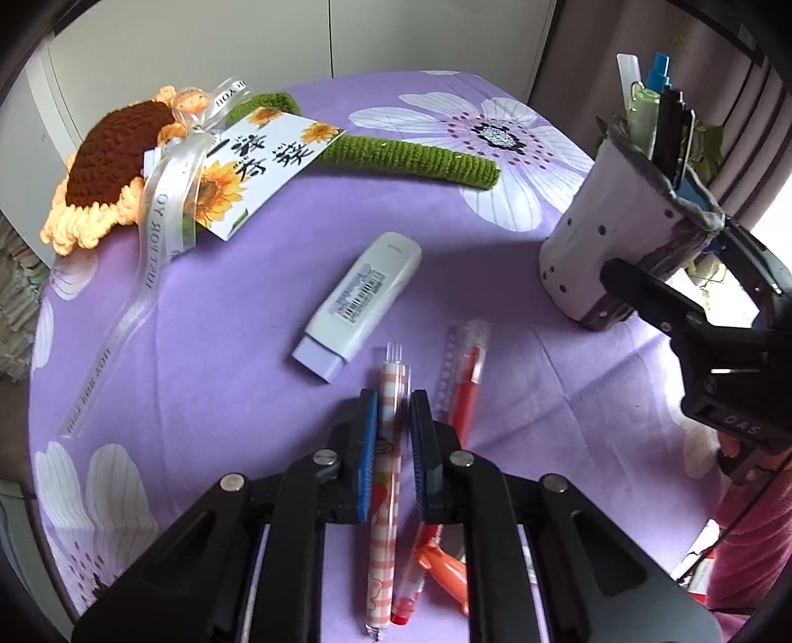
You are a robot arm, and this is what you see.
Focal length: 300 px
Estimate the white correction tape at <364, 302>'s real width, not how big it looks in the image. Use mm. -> 25
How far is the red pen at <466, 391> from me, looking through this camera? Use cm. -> 12.7
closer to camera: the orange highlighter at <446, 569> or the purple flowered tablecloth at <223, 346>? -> orange highlighter
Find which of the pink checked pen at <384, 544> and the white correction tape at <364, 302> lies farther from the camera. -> white correction tape
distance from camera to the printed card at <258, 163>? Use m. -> 0.156
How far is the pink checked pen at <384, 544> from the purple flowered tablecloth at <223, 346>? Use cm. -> 11.6
